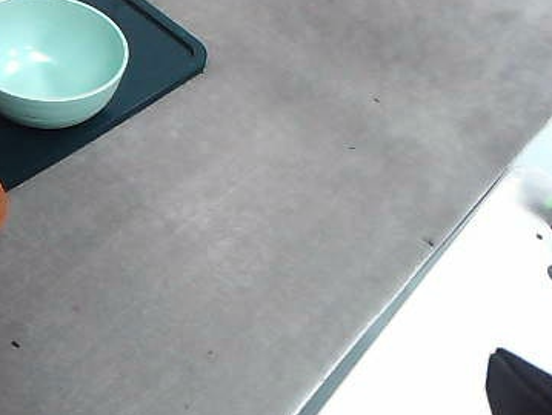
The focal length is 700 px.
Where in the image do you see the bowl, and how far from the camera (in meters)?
(43, 59), 0.561 meters

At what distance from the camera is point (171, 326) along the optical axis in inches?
17.95

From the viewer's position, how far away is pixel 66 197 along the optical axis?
1.638ft

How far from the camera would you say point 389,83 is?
0.674 m

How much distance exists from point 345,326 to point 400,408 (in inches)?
2.54

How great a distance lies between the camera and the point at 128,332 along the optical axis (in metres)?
0.446

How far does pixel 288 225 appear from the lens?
53.5cm

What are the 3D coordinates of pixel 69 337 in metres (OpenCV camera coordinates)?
(-0.130, 0.082, 0.434)

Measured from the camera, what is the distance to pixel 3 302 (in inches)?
17.16

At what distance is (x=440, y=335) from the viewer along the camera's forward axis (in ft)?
1.665

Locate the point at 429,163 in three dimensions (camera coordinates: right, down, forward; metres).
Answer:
(0.134, -0.038, 0.619)

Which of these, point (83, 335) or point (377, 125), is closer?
point (83, 335)

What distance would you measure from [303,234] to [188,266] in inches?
3.80

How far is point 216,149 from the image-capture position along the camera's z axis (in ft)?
1.857

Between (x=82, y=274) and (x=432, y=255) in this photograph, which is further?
(x=432, y=255)

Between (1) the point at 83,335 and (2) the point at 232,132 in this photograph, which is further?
(2) the point at 232,132

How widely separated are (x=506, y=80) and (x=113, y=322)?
48.3 cm

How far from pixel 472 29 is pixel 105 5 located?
391mm
